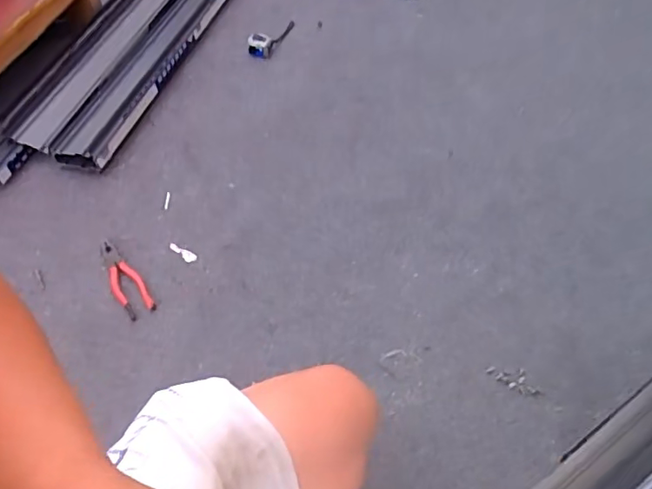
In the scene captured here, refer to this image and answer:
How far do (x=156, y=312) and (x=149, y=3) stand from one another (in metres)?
1.107

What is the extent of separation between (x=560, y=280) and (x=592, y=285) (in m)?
0.058

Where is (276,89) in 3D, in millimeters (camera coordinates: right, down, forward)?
(-125, -396, 1384)

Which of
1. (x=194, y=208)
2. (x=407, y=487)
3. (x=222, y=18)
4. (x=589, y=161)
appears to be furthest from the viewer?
(x=222, y=18)

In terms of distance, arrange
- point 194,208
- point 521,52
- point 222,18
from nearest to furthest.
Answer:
point 194,208 → point 521,52 → point 222,18

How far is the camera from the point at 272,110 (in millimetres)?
1343

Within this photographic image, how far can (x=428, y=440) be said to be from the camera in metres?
0.823

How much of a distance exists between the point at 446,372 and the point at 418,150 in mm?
533

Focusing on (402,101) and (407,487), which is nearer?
(407,487)

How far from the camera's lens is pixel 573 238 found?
1.110m

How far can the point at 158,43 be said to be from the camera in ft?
4.866

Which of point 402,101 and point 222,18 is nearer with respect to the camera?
point 402,101

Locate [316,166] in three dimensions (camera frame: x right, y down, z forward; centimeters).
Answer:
(-2.2, -17.2, 119.5)

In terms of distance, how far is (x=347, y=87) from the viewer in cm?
136.3

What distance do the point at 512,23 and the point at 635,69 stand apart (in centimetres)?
35.2

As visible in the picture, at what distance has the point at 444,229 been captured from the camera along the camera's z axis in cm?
110.6

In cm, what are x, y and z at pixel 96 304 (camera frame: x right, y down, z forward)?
(-42.0, 11.0, 98.7)

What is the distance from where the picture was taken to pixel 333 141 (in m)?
1.247

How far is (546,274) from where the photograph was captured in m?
1.052

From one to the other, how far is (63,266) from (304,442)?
0.697 metres

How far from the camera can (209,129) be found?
1305 mm

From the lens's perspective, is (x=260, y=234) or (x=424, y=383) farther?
(x=260, y=234)

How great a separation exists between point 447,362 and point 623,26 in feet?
4.092
